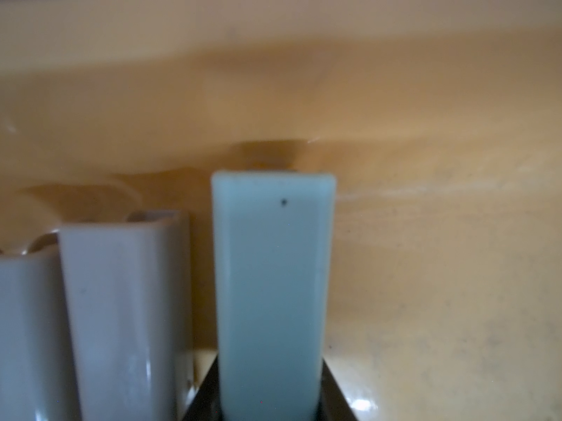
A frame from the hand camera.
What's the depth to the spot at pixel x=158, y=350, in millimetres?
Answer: 67 millimetres.
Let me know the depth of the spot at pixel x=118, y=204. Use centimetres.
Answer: 8.9 centimetres.
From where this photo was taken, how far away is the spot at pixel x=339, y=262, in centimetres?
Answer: 9.9 centimetres.
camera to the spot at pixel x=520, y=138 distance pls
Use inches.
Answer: 3.6 inches.
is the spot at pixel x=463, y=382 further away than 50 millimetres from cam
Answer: Yep.
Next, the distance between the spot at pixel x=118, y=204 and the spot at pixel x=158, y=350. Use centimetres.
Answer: 5.3 centimetres.
